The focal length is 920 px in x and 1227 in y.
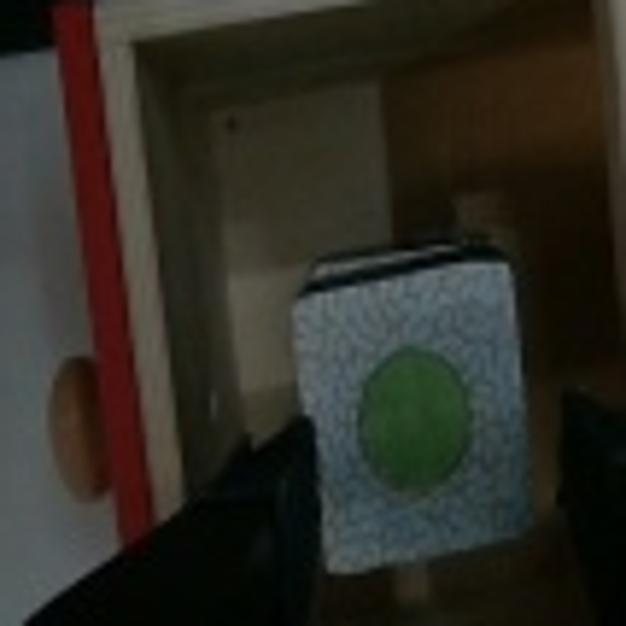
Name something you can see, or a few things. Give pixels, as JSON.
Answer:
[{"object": "sushi roll", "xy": [424, 400]}]

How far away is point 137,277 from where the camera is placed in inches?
5.59

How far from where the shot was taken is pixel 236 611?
92 millimetres

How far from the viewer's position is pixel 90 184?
14.2 cm

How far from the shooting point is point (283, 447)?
0.126 metres

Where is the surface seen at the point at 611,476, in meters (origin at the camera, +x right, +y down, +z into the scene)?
(0.039, 0.016, 0.116)

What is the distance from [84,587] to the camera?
3.70 inches

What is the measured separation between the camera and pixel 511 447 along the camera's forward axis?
5.34 inches

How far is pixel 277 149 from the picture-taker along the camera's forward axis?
25.1 cm

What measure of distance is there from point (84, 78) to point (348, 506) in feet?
0.205

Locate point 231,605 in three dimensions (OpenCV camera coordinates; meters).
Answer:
(-0.008, 0.022, 0.091)

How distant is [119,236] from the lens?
142 millimetres
